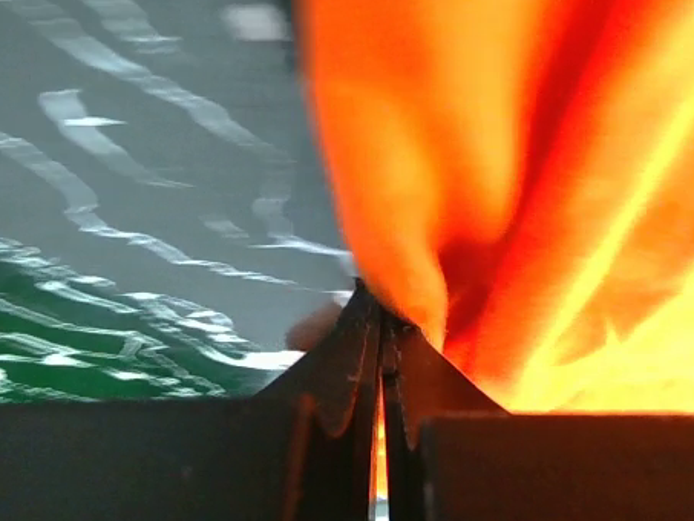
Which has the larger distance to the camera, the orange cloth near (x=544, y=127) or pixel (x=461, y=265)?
pixel (x=461, y=265)
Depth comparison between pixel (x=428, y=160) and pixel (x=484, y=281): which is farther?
pixel (x=484, y=281)
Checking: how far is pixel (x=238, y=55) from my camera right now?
90 mm
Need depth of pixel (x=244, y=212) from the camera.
124 mm
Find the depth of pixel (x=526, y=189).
108 mm
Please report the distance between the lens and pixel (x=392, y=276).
125 mm
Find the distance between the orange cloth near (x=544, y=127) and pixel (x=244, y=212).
62 mm
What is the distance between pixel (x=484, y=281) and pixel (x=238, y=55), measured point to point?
70 mm
